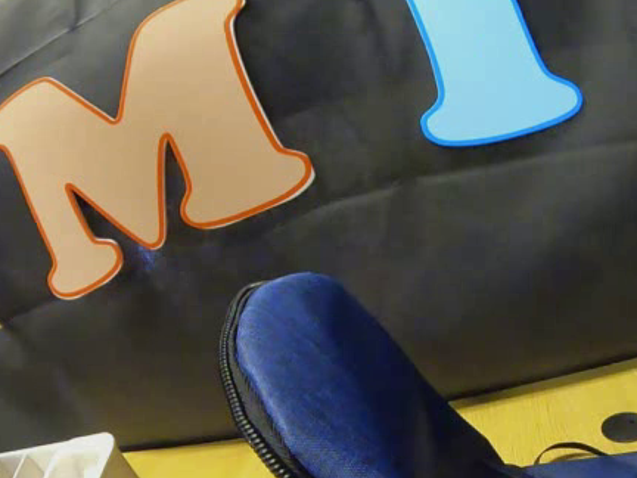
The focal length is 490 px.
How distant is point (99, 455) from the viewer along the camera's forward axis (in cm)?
39.9

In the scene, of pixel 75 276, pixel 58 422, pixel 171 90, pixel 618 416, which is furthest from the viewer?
pixel 58 422

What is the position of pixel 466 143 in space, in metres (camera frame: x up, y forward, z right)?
(0.107, 0.428, 0.134)

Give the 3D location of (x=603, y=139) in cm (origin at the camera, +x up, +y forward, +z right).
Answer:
(12.6, 39.4, 26.5)

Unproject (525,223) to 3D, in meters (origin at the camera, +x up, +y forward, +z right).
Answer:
(0.023, 0.437, 0.202)

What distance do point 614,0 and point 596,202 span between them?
0.25 meters

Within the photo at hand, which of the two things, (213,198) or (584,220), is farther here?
(213,198)

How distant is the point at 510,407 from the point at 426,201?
28.3cm

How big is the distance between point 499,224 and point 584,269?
0.11m

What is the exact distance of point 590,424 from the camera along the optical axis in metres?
0.39

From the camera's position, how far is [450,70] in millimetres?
415

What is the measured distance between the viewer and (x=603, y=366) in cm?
47.5

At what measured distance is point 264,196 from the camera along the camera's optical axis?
0.49m

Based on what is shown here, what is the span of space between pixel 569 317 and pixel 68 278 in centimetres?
62.4

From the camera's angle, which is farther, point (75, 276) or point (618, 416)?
point (75, 276)

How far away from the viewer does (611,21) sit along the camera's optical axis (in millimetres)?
360

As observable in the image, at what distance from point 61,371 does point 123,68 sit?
0.50 m

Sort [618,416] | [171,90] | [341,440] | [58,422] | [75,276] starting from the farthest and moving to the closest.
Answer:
[58,422]
[75,276]
[171,90]
[618,416]
[341,440]

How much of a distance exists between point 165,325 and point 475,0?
21.00 inches

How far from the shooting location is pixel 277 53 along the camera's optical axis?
44.7 cm

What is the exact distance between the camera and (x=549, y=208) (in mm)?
427

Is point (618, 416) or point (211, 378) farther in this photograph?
point (211, 378)

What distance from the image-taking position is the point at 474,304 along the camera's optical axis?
474 mm
